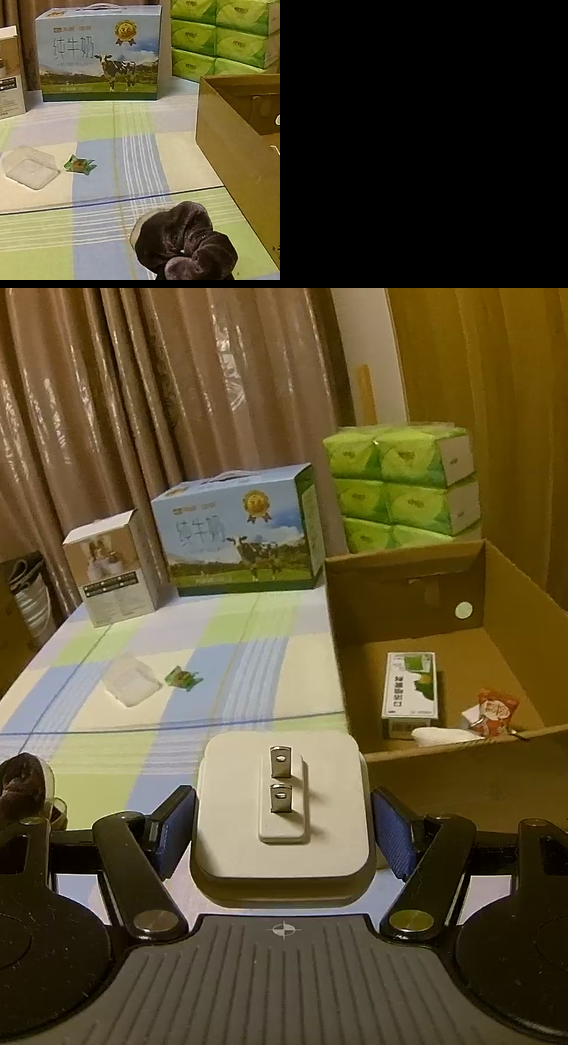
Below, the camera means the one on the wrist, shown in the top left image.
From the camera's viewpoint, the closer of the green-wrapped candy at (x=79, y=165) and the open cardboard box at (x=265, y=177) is the open cardboard box.
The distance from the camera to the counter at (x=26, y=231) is 43.7 centimeters.
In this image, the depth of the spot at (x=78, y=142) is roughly 63.1 centimeters.
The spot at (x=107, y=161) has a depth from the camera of 57.4 centimeters.
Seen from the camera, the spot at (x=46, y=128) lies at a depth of 68.3 centimeters.
